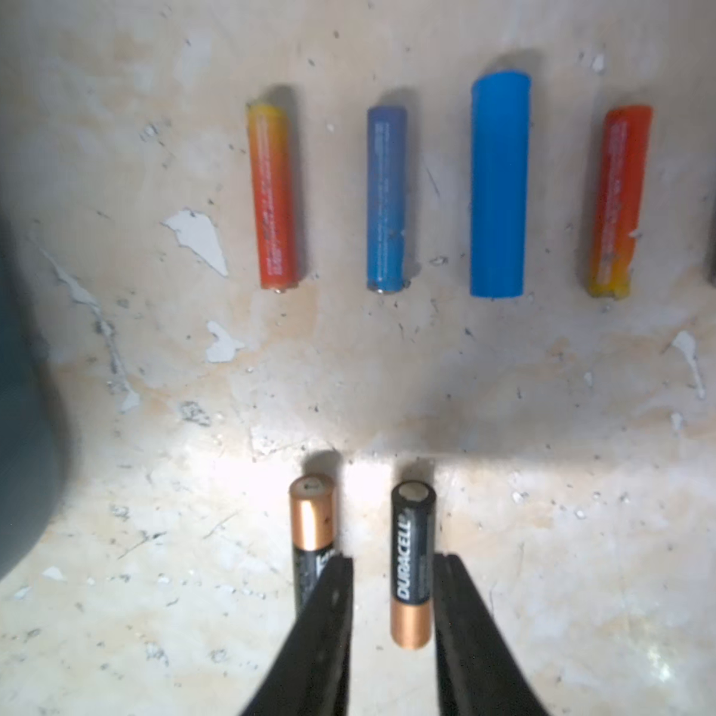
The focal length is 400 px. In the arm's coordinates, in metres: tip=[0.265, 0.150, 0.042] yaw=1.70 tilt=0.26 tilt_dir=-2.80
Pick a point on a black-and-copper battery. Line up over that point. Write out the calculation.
Black-and-copper battery: pixel (413, 496)
Spot straight below the gripper: (382, 497)
Error right in the picture ≈ 0.010 m
Error up in the picture ≈ 0.005 m
Picture right, in the arm's axes = (cos(yaw), sin(yaw)) = (cos(1.70), sin(1.70)) = (-0.129, 0.992)
Picture up, in the arm's axes = (-sin(yaw), cos(yaw)) = (-0.992, -0.129)
Move = error right × picture right + error up × picture up = 0.010 × (-0.129, 0.992) + 0.005 × (-0.992, -0.129) = (-0.006, 0.009) m
New position = tip + move = (0.265, 0.150) + (-0.006, 0.009) = (0.259, 0.159) m
Length of the move = √((-0.006)² + 0.009²) = 0.011 m
Lined up before moving (within 0.02 m)? 0.011 < 0.02, so yes
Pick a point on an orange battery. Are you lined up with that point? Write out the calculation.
Orange battery: pixel (627, 120)
Spot straight below the gripper: (382, 497)
Error right in the picture ≈ 0.057 m
Error up in the picture ≈ 0.099 m
Picture right, in the arm's axes = (cos(yaw), sin(yaw)) = (cos(1.70), sin(1.70)) = (-0.129, 0.992)
Picture up, in the arm's axes = (-sin(yaw), cos(yaw)) = (-0.992, -0.129)
Move = error right × picture right + error up × picture up = 0.057 × (-0.129, 0.992) + 0.099 × (-0.992, -0.129) = (-0.106, 0.044) m
New position = tip + move = (0.265, 0.150) + (-0.106, 0.044) = (0.159, 0.194) m
Length of the move = √((-0.106)² + 0.044²) = 0.115 m
Lined up (within 0.02 m)? 0.115 ≥ 0.02, so no
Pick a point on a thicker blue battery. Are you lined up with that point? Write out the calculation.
Thicker blue battery: pixel (500, 93)
Spot straight below the gripper: (382, 497)
Error right in the picture ≈ 0.027 m
Error up in the picture ≈ 0.103 m
Picture right, in the arm's axes = (cos(yaw), sin(yaw)) = (cos(1.70), sin(1.70)) = (-0.129, 0.992)
Picture up, in the arm's axes = (-sin(yaw), cos(yaw)) = (-0.992, -0.129)
Move = error right × picture right + error up × picture up = 0.027 × (-0.129, 0.992) + 0.103 × (-0.992, -0.129) = (-0.106, 0.013) m
New position = tip + move = (0.265, 0.150) + (-0.106, 0.013) = (0.159, 0.163) m
Length of the move = √((-0.106)² + 0.013²) = 0.107 m
Lined up (within 0.02 m)? 0.107 ≥ 0.02, so no
